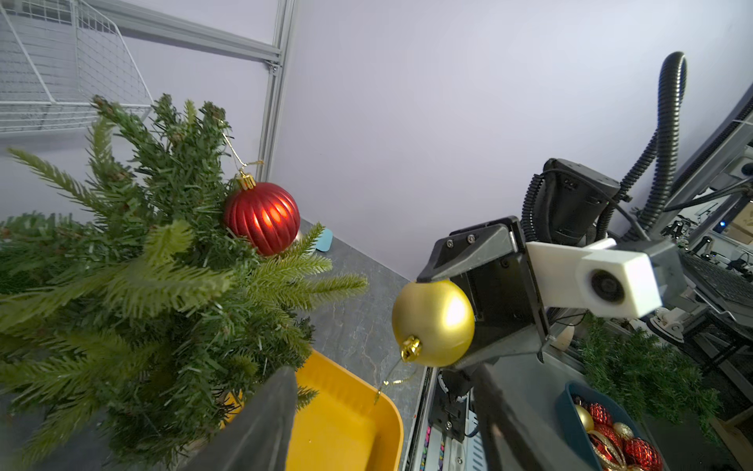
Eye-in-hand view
the matte gold ornament located at 432,322, width
I need it in centimetres. Digits only.
5.0
Please report the distance between the lens and the matte gold ornament located at 432,322. I need it in centimetres. Digits only.
15.5
Say the depth of the ribbed red ornament located at 262,218. I need it in centimetres. Digits only.
19.5
